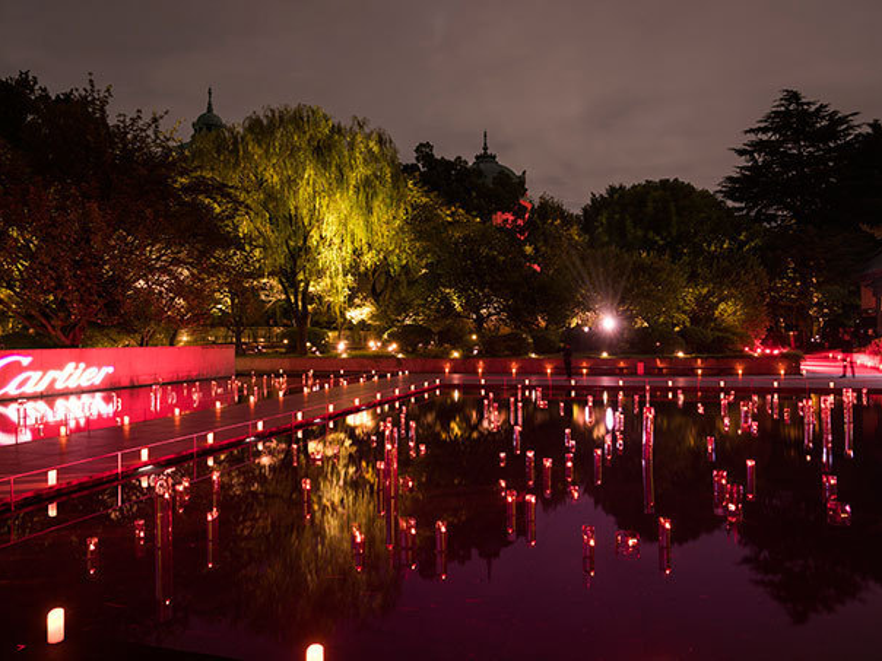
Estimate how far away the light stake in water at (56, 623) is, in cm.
420.7
